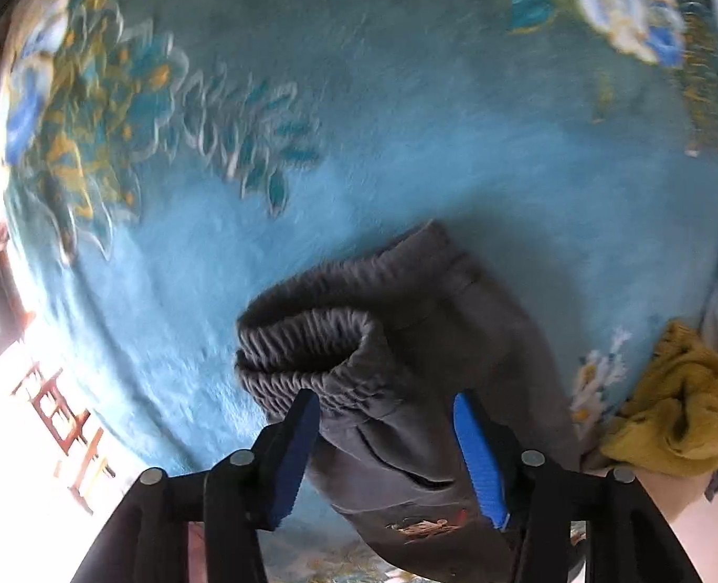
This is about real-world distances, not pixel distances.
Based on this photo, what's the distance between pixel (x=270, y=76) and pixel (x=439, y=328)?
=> About 0.189m.
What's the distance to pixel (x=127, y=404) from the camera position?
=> About 0.229m.
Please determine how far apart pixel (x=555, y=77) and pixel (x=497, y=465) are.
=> About 0.240m.
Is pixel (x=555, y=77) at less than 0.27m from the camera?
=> Yep.
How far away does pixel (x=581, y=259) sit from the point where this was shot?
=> About 0.220m.
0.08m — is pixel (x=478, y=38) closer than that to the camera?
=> Nope.
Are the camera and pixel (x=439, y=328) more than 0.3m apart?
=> Nope.
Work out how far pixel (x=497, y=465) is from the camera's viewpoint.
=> About 0.071m.
